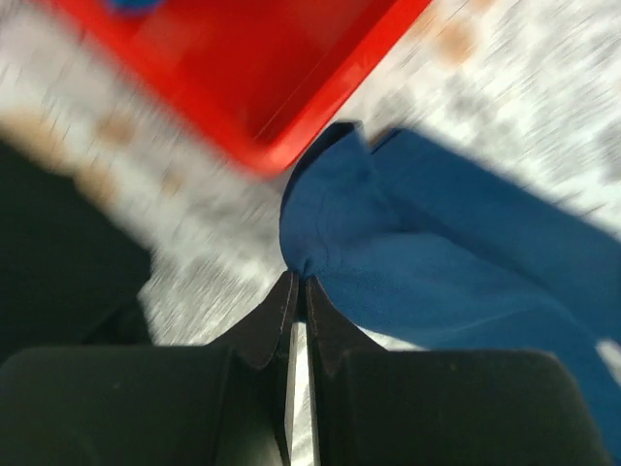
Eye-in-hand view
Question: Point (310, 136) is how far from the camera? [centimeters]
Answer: 17.9 centimeters.

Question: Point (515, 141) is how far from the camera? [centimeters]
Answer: 28.5 centimeters.

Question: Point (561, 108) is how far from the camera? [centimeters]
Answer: 28.7 centimeters.

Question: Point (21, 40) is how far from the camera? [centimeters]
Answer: 21.6 centimeters.

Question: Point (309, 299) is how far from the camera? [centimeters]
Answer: 11.3 centimeters.

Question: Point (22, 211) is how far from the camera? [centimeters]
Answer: 20.9 centimeters.

